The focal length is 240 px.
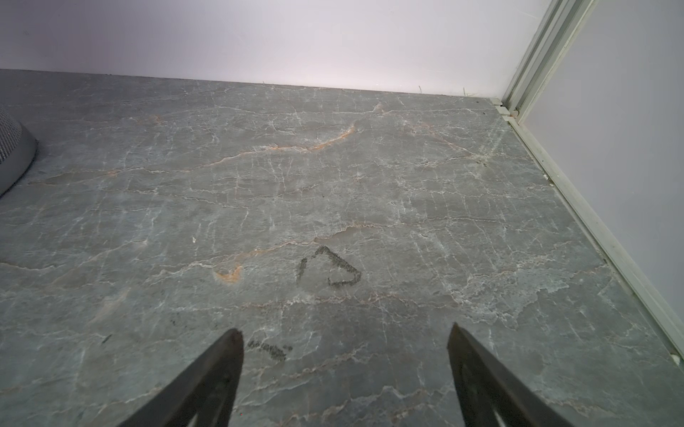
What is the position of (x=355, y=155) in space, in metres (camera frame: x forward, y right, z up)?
(0.275, 0.014, 0.056)

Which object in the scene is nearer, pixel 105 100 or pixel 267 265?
pixel 267 265

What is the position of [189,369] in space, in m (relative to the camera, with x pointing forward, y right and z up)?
(0.072, -0.046, -0.045)

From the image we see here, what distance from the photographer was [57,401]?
133mm

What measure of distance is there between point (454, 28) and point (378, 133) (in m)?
0.187

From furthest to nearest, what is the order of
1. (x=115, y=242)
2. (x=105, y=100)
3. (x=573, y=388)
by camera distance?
(x=105, y=100) > (x=115, y=242) > (x=573, y=388)

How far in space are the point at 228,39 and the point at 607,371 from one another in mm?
524

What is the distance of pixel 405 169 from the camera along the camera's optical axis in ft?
0.864

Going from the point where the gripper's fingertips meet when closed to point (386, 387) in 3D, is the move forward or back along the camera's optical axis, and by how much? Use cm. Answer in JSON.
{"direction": "forward", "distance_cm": 4.6}

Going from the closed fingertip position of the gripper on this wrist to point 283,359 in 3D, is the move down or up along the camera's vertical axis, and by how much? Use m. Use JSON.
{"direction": "down", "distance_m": 0.037}

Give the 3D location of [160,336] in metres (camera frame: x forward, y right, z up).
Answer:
(0.154, -0.118, -0.077)

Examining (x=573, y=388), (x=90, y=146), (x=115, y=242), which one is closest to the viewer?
(x=573, y=388)

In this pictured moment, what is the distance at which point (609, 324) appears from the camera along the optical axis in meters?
0.167

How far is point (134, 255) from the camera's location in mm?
188

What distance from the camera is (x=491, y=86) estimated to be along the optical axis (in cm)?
38.4

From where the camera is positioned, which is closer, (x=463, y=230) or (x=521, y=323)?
(x=521, y=323)

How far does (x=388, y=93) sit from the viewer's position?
37.9cm

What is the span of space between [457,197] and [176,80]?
17.72 inches

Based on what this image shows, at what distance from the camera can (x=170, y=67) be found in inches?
15.40

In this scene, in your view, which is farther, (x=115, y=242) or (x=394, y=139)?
(x=394, y=139)

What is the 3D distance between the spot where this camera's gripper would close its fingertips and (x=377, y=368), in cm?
7.0

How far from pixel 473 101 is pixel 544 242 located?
0.243 metres

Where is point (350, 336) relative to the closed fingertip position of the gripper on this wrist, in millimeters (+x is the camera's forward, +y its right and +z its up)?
(63, 4, -28)

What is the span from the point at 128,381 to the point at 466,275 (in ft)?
0.756

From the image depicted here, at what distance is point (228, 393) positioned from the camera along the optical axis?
87 millimetres

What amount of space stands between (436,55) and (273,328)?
0.399 metres

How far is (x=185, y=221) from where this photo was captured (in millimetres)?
211
